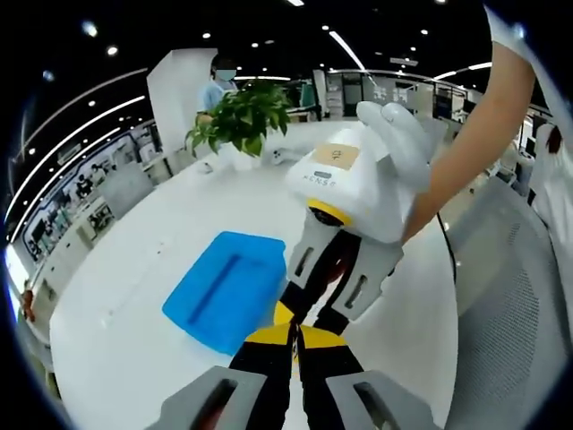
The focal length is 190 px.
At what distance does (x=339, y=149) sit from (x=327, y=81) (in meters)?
5.573

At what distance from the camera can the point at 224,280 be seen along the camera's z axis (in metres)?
0.285

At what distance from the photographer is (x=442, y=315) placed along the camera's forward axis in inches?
7.09

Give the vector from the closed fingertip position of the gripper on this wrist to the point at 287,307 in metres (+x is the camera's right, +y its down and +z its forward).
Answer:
(-0.012, 0.007, 0.039)

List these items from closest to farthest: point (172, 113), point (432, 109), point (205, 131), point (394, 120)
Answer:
point (394, 120) → point (205, 131) → point (172, 113) → point (432, 109)

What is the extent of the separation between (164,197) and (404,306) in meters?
0.870

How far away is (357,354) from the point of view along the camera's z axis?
0.577ft

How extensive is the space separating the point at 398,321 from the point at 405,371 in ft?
0.223

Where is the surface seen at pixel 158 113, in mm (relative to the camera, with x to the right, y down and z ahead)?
(-2360, -2007, 2084)

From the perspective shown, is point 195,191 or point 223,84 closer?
point 195,191

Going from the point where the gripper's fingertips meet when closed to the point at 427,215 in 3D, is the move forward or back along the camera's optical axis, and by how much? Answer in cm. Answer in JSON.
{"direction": "forward", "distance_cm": 2.0}

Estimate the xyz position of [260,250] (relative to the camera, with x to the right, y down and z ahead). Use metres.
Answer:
(-0.058, 0.029, 0.292)

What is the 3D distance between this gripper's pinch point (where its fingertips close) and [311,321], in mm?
117

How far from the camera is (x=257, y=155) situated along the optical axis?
0.572 metres

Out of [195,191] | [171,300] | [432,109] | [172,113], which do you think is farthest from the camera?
[432,109]

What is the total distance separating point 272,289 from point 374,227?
206 mm

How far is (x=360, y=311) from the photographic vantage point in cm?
12.4

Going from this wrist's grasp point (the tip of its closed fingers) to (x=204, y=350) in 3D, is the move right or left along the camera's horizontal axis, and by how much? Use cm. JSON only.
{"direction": "left", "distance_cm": 12.8}

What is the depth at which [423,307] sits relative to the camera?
199mm

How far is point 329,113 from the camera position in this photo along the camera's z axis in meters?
4.516

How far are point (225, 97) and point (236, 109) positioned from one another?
0.138 metres

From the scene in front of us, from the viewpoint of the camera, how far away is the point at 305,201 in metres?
0.100

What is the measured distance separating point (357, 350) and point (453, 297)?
16.3 cm

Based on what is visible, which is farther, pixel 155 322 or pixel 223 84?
pixel 223 84

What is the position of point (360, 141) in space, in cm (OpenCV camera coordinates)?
(3.2, -4.5, 8.4)

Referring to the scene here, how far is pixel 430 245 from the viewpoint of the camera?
275 millimetres

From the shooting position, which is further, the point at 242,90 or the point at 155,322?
the point at 242,90
